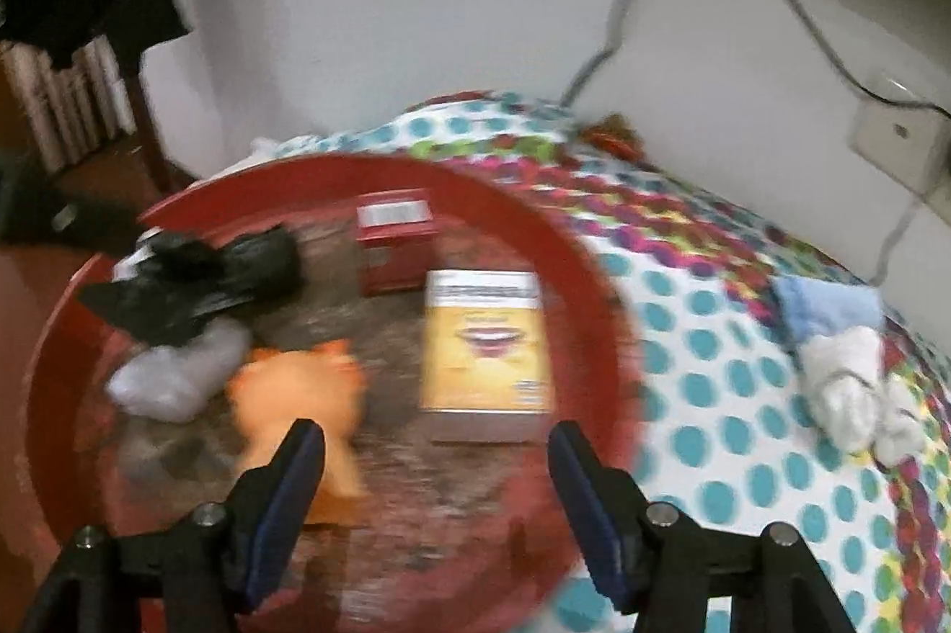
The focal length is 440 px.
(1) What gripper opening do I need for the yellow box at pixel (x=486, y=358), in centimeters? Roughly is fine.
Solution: Around 6 cm.
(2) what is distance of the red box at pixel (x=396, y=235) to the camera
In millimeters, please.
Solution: Around 233 mm.
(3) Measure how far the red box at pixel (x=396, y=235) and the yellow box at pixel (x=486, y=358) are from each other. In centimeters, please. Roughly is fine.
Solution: Around 8 cm.
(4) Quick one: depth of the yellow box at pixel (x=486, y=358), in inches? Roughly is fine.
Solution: Around 8 in.
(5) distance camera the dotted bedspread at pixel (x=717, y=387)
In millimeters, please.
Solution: Around 217 mm.
